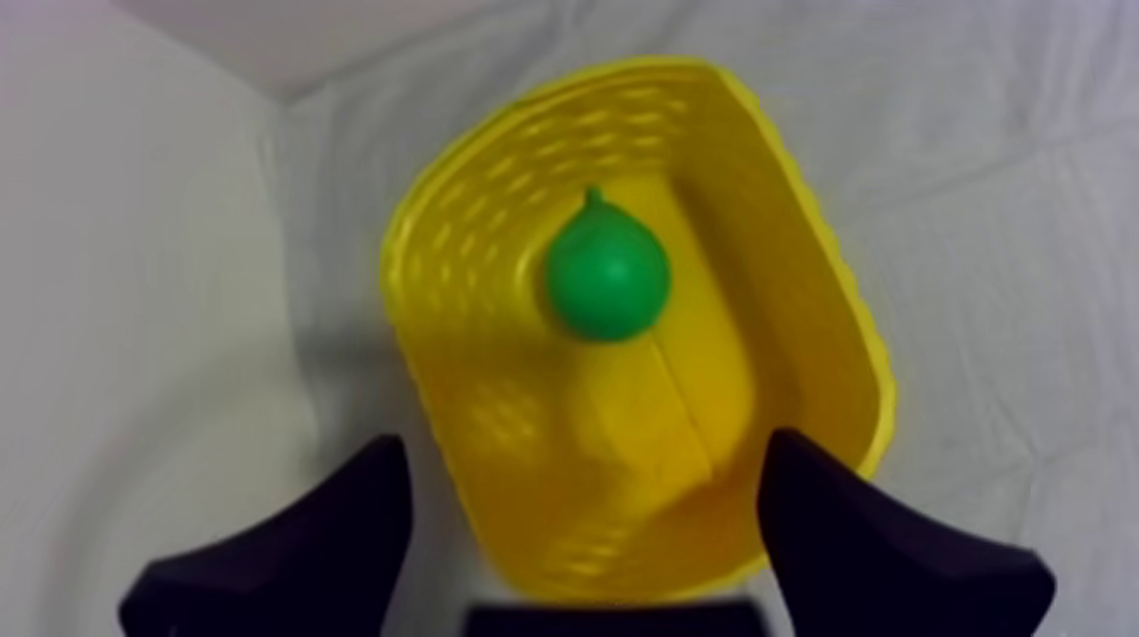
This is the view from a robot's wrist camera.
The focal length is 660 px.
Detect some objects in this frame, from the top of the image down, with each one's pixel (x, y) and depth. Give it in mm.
green ball: [609, 278], 360 mm
yellow plastic basket: [626, 473], 375 mm

